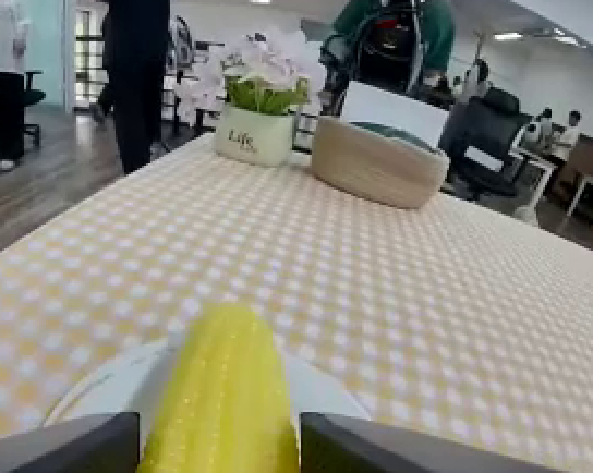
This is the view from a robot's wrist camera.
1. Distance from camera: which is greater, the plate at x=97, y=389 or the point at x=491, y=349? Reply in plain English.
The point at x=491, y=349 sits farther back.
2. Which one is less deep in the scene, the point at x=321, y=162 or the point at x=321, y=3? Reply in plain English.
The point at x=321, y=162, by the look of it.
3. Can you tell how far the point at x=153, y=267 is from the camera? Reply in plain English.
It's roughly 22.4cm from the lens.
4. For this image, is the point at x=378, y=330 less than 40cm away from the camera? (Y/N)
Y
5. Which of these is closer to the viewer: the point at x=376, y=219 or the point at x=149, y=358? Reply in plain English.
The point at x=149, y=358 is nearer.
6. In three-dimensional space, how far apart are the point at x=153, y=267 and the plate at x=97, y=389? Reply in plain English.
approx 10.9cm
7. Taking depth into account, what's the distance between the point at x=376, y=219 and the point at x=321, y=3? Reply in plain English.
~483.1cm
